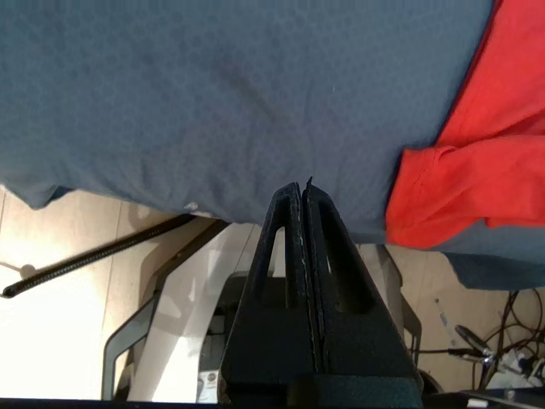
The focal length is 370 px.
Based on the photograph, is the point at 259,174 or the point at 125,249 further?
the point at 125,249

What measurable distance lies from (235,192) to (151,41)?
129 millimetres

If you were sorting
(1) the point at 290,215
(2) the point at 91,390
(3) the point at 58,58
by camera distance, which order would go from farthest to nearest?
(2) the point at 91,390 → (3) the point at 58,58 → (1) the point at 290,215

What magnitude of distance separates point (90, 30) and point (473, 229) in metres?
0.345

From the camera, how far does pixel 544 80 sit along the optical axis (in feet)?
0.955

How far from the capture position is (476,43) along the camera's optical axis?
0.275 meters

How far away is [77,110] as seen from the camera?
218 millimetres

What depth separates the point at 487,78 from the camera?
27.4 cm

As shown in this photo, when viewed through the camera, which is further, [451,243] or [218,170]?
[451,243]

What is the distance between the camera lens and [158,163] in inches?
9.93

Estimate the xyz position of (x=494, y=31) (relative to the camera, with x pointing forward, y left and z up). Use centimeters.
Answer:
(27.2, -16.2, 12.6)

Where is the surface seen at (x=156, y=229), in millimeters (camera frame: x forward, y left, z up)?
(741, 235, -50)

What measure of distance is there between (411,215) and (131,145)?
0.216 metres

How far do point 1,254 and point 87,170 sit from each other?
549 mm

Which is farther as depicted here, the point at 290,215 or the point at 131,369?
the point at 131,369

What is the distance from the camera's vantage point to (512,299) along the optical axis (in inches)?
43.26

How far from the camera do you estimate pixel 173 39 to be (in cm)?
21.2

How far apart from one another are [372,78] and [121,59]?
0.159 m

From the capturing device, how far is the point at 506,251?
40.0cm

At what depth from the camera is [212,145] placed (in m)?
0.245

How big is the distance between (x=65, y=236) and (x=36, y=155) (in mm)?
513

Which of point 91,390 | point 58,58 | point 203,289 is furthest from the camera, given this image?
point 91,390

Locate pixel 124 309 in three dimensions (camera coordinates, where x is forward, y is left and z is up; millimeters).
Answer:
(747, 303, -215)
